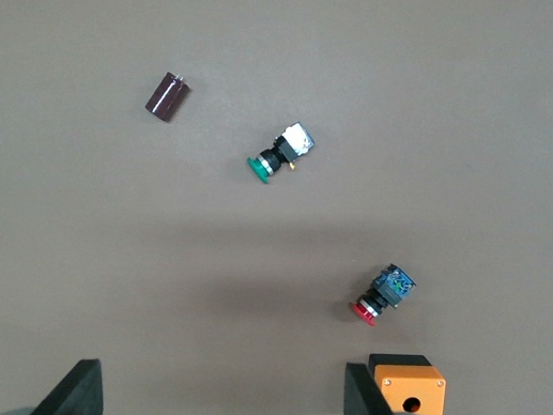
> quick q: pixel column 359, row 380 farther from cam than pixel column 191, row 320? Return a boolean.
False
